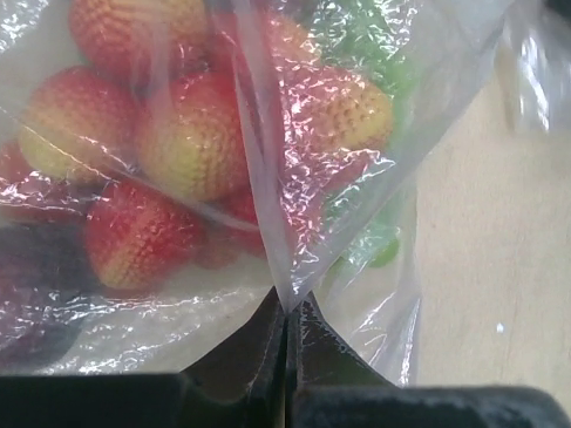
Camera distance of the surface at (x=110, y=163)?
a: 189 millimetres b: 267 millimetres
a: 189 millimetres
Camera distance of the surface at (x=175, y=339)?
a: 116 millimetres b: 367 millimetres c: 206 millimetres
c: 206 millimetres
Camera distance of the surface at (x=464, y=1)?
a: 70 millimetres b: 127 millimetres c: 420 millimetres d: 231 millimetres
d: 231 millimetres
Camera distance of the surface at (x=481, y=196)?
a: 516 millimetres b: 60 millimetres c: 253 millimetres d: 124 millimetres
c: 253 millimetres
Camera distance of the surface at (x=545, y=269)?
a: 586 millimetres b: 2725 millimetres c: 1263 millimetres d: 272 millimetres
d: 272 millimetres
